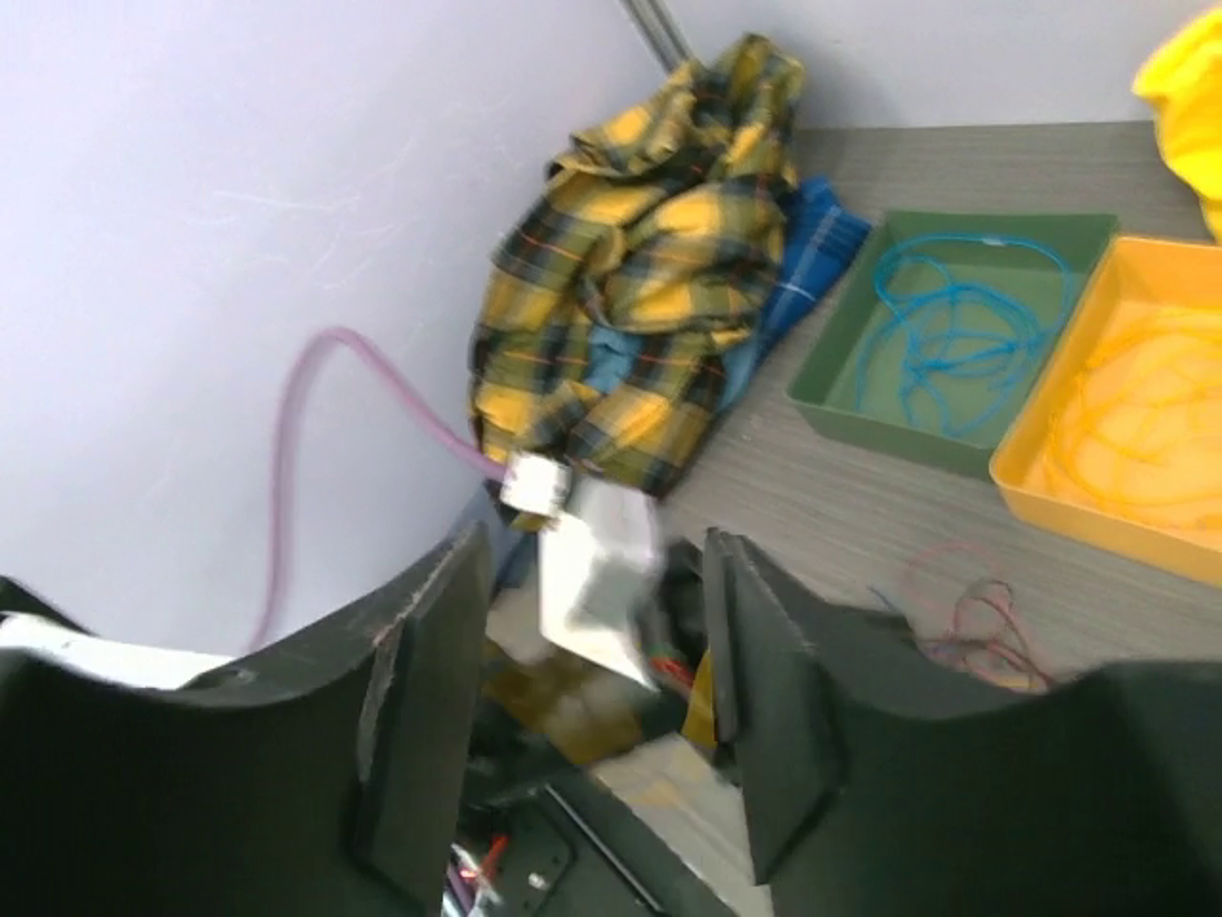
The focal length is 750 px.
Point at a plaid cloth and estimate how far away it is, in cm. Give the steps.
Pixel: (652, 237)
Edges: (535, 206), (758, 306)
Span in pixels = sqrt((758 - 535)**2 + (306 - 206)**2) = 244 px
Real span ~ 22.5 cm
Depth = focal length * real span / span in pixels = 750 * 22.5 / 244 = 69.2 cm
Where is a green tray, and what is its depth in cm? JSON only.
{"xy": [1024, 276], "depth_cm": 60.4}
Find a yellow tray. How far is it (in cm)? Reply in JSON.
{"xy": [1104, 463], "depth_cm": 50.0}
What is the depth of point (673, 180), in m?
0.69
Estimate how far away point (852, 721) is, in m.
0.06
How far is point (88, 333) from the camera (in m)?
0.62
